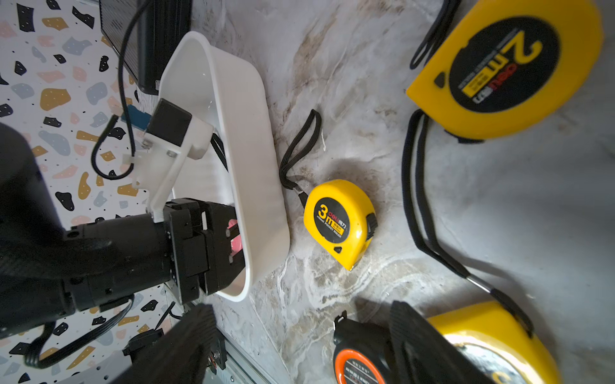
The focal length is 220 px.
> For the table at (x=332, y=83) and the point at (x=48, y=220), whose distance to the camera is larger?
table at (x=332, y=83)
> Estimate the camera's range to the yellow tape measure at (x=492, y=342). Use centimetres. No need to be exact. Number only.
11
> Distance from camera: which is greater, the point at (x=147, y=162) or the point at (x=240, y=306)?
point at (x=240, y=306)
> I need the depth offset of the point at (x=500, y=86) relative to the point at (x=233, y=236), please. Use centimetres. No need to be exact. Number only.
-10
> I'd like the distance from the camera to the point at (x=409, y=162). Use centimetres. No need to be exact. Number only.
14
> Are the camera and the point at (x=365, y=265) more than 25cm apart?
no
